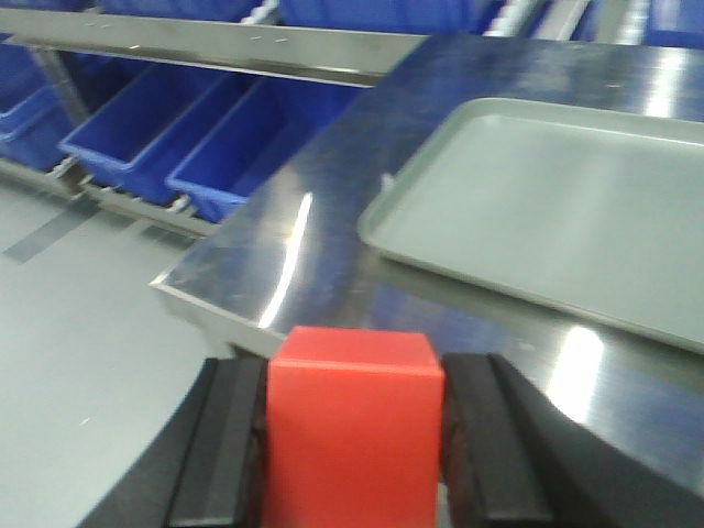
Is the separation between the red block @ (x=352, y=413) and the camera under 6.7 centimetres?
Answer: nope
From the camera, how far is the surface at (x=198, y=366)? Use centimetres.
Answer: Roughly 128.5 centimetres.
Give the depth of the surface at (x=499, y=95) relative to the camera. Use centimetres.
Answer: About 57.5 centimetres from the camera.
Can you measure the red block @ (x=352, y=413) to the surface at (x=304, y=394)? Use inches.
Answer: The distance is about 0.4 inches.
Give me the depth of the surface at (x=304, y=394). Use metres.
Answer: The surface at (x=304, y=394) sits about 0.098 metres away.
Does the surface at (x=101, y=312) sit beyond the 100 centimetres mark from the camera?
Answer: yep
